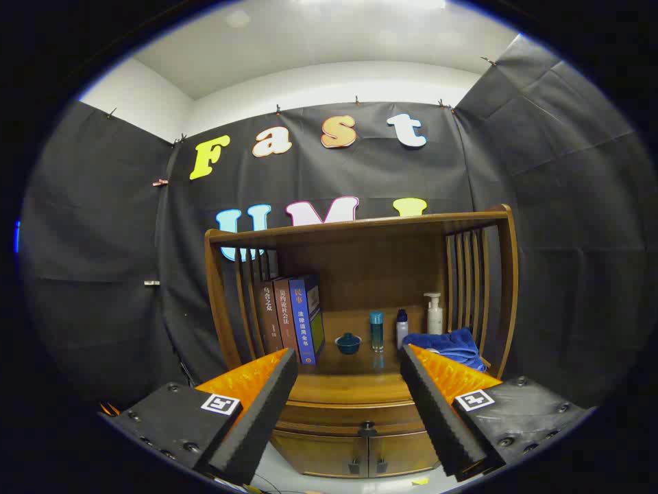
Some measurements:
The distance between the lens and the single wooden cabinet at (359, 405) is 31.4 cm.
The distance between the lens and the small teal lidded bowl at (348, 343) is 55.4 cm.
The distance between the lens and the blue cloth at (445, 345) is 39.8 cm.
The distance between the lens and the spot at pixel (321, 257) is 71.4 cm.
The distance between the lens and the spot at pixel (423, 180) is 103.7 cm.
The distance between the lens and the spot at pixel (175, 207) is 114.8 cm.
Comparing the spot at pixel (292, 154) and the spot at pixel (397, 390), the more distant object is the spot at pixel (292, 154).
